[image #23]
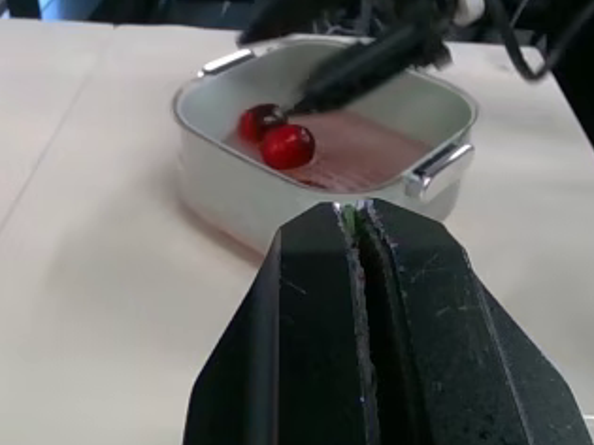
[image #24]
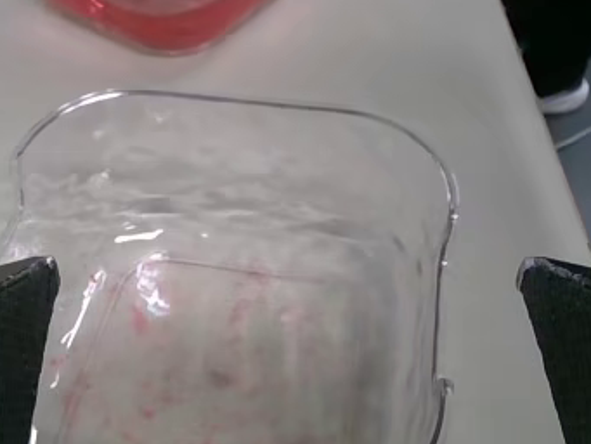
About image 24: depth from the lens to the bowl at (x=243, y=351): 27.0 centimetres.
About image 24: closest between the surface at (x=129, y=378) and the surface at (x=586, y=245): The surface at (x=129, y=378).
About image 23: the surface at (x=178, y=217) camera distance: 44.8 centimetres.
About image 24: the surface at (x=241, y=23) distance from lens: 41.3 centimetres.
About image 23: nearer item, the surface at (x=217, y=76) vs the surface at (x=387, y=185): The surface at (x=387, y=185).
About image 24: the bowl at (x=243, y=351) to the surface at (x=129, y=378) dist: 4.6 centimetres.
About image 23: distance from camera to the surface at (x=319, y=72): 39.3 centimetres.
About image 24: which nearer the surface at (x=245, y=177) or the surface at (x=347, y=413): The surface at (x=347, y=413).
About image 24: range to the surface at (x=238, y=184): 32.5 centimetres.
